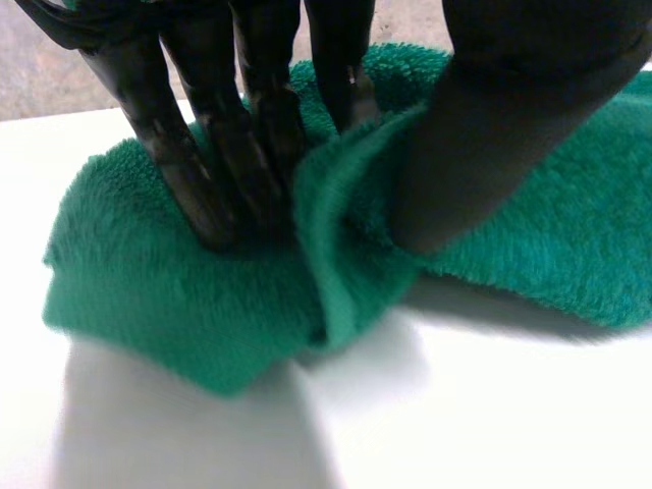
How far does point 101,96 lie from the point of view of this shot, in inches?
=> 21.6 in
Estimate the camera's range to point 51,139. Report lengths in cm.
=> 45.7 cm
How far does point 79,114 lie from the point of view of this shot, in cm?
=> 53.6 cm
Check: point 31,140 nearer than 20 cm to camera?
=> Nope
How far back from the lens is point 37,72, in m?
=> 0.511 m
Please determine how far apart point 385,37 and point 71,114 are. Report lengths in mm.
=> 494 mm
